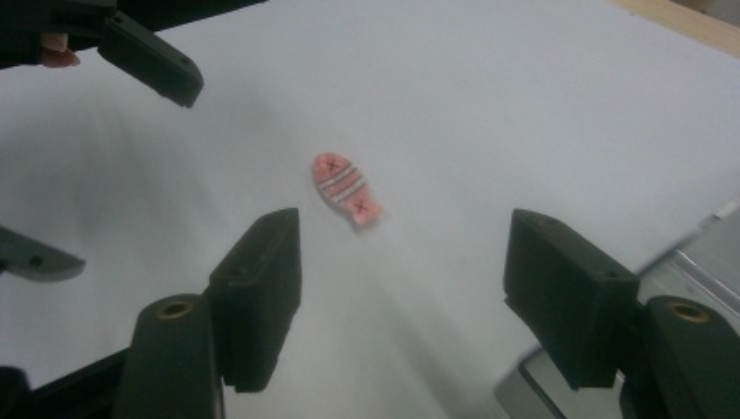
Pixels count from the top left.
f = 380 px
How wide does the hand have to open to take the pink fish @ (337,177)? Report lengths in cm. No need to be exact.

About 2 centimetres, judging by the image.

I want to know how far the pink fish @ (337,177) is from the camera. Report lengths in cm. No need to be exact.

About 21 centimetres.

